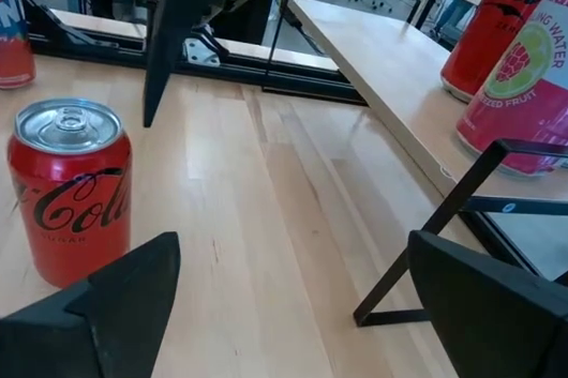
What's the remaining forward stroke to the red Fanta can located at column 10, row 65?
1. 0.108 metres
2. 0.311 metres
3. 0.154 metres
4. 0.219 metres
2
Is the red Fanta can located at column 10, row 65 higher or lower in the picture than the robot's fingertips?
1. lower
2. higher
2
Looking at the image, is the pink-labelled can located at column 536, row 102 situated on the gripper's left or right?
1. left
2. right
2
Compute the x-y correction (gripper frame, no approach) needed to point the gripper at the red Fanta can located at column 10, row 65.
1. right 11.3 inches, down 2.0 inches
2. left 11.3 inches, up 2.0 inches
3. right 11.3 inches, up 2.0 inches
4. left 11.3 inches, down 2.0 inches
2
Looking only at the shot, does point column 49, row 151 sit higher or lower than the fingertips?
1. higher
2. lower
1
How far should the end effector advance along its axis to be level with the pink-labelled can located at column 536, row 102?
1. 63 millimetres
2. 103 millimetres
2
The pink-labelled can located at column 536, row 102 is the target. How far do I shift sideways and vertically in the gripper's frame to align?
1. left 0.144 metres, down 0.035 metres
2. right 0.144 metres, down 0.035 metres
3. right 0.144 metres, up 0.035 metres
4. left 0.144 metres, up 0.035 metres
3
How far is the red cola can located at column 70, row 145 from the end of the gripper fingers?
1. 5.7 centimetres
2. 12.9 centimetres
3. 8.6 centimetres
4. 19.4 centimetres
2
